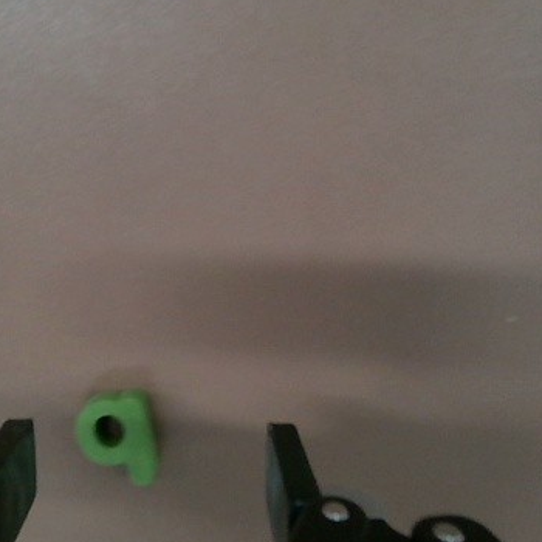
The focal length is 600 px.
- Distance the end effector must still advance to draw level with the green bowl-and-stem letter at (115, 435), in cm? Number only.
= 4
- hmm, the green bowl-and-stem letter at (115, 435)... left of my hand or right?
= left
